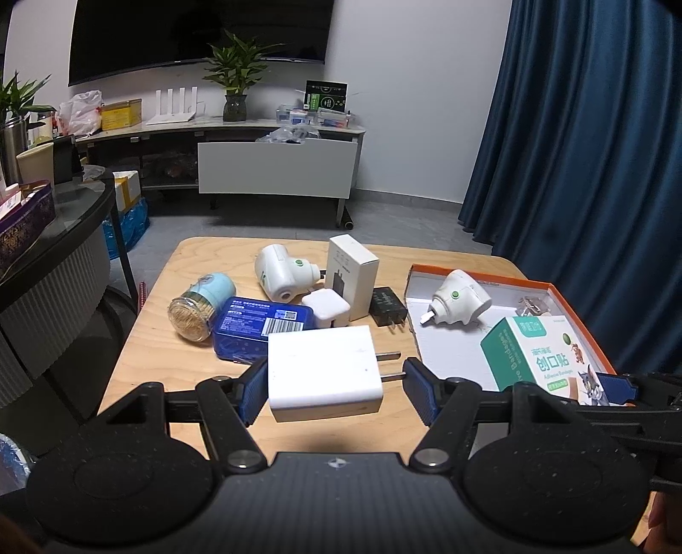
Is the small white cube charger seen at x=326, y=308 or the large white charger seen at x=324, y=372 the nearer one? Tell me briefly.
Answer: Should be the large white charger.
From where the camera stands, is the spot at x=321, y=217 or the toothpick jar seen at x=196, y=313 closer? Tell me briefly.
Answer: The toothpick jar seen at x=196, y=313 is closer.
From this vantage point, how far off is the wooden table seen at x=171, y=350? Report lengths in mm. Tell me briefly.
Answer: About 268 mm.
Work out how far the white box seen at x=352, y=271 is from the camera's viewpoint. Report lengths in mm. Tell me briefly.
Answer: Close to 307 mm.
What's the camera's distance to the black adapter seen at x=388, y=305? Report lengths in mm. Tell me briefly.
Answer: 337 mm, roughly.
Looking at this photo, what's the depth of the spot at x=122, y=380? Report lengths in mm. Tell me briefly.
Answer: 227 mm from the camera.
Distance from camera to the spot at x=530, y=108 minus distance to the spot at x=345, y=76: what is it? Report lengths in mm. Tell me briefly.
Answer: Looks like -184 mm.
